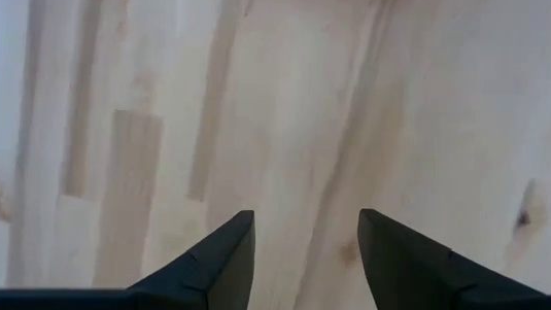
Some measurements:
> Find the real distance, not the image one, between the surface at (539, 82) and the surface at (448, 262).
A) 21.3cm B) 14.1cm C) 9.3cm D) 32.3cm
A)
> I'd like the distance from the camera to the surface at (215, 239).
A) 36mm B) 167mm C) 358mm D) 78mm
D)
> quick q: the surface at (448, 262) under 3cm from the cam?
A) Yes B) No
B)
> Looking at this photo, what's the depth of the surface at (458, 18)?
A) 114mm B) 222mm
B)
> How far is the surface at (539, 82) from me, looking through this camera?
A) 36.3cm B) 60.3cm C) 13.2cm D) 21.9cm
D)
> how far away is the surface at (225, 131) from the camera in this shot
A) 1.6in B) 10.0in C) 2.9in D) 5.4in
B)
